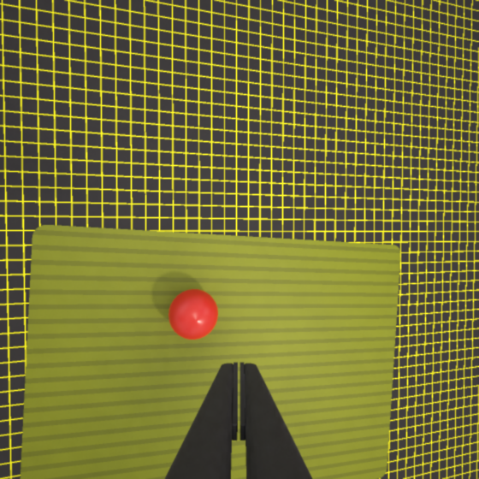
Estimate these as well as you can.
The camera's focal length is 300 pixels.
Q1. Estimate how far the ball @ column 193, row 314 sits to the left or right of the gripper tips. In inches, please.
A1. 1.4 in to the left

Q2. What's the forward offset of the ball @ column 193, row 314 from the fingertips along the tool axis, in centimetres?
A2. 9.9 cm

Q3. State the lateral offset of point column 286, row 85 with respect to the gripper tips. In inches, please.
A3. 1.9 in to the right

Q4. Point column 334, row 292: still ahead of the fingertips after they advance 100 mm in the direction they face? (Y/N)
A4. Y

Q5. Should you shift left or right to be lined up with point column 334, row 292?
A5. Right

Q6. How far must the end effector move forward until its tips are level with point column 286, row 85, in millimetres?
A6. 210 mm

